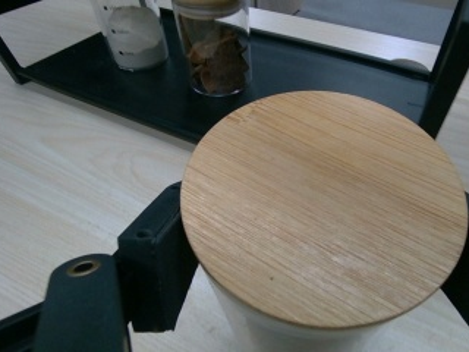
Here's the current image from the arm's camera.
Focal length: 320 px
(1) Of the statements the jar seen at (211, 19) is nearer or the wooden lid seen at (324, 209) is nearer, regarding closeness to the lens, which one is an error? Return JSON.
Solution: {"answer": "the jar is nearer"}
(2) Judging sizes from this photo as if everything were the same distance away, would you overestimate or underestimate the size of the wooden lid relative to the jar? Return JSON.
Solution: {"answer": "overestimate"}
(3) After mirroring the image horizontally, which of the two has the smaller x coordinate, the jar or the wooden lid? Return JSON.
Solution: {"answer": "the wooden lid"}
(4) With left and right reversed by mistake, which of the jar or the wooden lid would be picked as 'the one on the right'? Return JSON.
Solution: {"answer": "the jar"}
